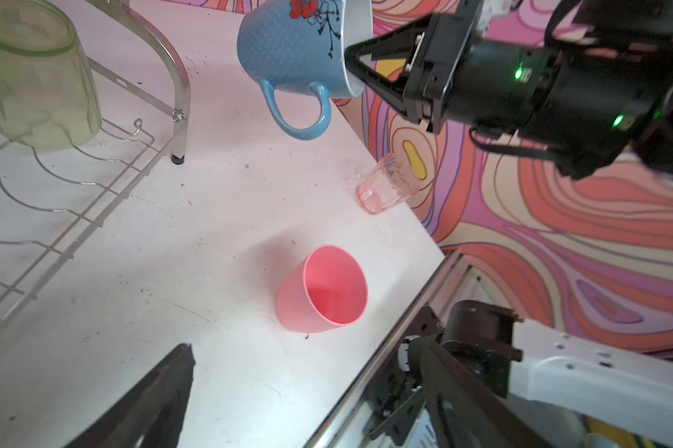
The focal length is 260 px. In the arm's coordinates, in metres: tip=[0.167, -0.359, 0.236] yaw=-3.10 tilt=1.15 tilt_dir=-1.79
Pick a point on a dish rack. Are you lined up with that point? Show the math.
Dish rack: at (21, 174)
Going straight down, the gripper lands at: (189, 393)
Error right in the picture ≈ -0.206 m
Error up in the picture ≈ 0.176 m
Picture right, in the arm's axes = (cos(yaw), sin(yaw)) = (cos(-3.10), sin(-3.10)) = (-0.999, -0.042)
Picture up, in the arm's axes = (-sin(yaw), cos(yaw)) = (0.042, -0.999)
Move = error right × picture right + error up × picture up = -0.206 × (-0.999, -0.042) + 0.176 × (0.042, -0.999) = (0.213, -0.167) m
Target = tip + move = (0.167, -0.359) + (0.213, -0.167) = (0.380, -0.526) m
Length of the move = √(0.213² + (-0.167)²) = 0.271 m
Lined up (within 0.02 m)? 0.271 ≥ 0.02, so no
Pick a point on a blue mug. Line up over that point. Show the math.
Blue mug: at (295, 35)
Going straight down, the gripper lands at: (189, 393)
Error right in the picture ≈ -0.015 m, ignoring height (the point only appears right of the landing spot because of the viewpoint)
Error up in the picture ≈ 0.197 m
Picture right, in the arm's axes = (cos(yaw), sin(yaw)) = (cos(-3.10), sin(-3.10)) = (-0.999, -0.042)
Picture up, in the arm's axes = (-sin(yaw), cos(yaw)) = (0.042, -0.999)
Move = error right × picture right + error up × picture up = -0.015 × (-0.999, -0.042) + 0.197 × (0.042, -0.999) = (0.023, -0.196) m
Target = tip + move = (0.167, -0.359) + (0.023, -0.196) = (0.190, -0.555) m
Length of the move = √(0.023² + (-0.196)²) = 0.197 m
Lined up before the move (within 0.02 m)? 0.197 ≥ 0.02, so no
